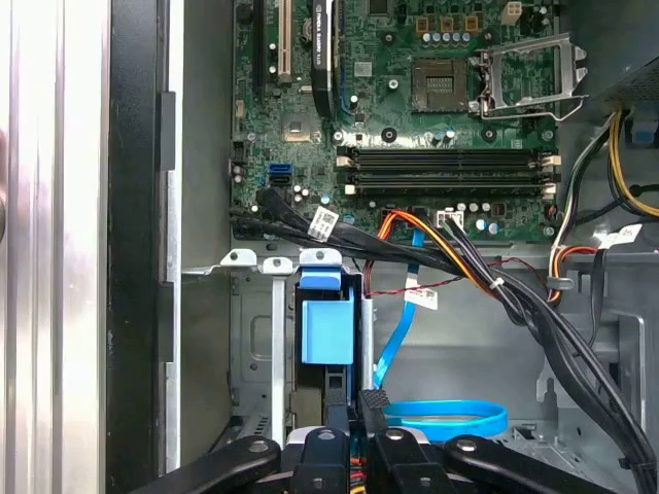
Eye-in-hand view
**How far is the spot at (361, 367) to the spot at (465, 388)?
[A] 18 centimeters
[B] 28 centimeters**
[A] 18 centimeters

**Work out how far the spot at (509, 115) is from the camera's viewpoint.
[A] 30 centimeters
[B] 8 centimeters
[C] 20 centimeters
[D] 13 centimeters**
[A] 30 centimeters

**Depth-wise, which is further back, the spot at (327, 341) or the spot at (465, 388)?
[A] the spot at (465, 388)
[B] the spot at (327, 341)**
[A] the spot at (465, 388)

